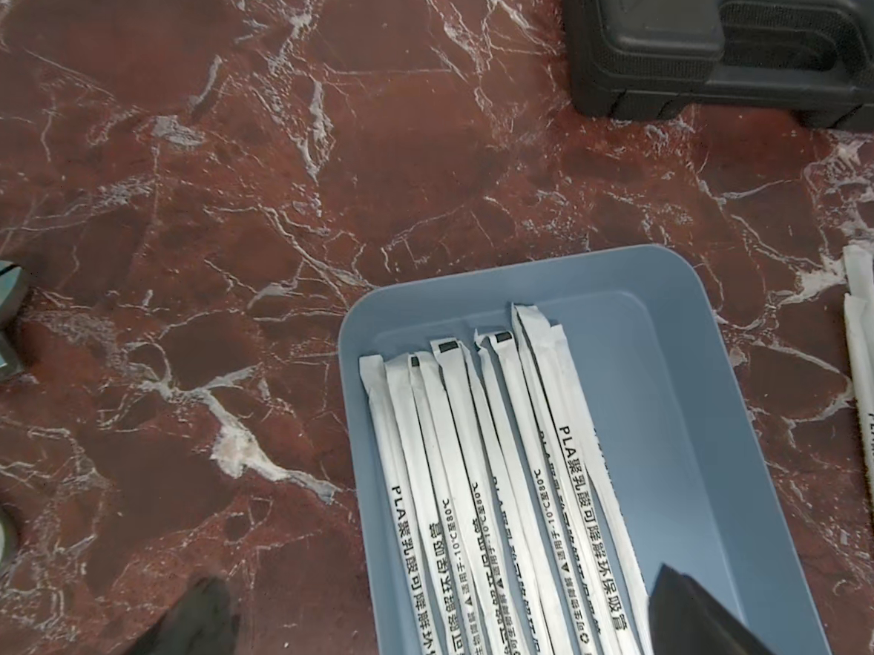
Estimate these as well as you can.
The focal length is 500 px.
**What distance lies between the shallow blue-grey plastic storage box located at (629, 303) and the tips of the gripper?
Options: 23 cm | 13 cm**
23 cm

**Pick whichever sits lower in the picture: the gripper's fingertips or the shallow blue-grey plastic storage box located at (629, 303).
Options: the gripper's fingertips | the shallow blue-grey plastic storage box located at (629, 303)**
the gripper's fingertips

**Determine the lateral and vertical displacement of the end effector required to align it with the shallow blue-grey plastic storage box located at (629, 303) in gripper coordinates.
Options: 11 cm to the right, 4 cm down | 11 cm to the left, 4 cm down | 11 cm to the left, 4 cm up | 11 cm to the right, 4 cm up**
11 cm to the right, 4 cm down

